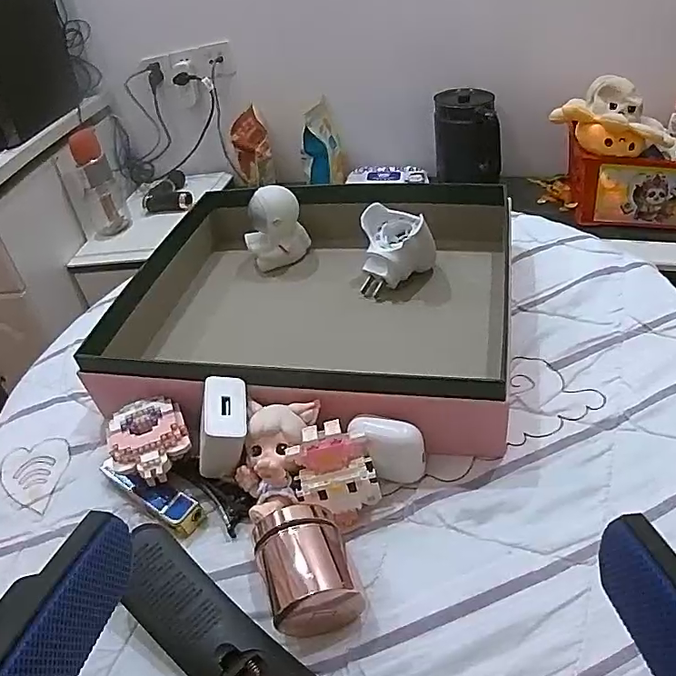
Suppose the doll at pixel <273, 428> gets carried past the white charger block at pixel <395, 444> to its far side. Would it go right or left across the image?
right

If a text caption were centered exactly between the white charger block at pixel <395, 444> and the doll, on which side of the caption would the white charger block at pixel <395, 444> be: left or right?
right

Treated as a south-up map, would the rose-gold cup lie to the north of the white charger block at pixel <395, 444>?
yes

